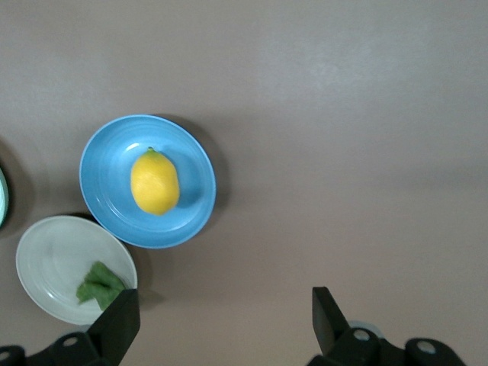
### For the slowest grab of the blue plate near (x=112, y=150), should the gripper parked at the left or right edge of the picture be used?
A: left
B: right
B: right

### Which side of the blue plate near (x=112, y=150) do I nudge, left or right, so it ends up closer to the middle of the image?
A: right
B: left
B: left

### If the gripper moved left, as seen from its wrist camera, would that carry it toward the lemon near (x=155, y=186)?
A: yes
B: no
A: yes

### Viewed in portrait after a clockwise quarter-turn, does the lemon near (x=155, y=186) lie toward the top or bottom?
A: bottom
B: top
B: top

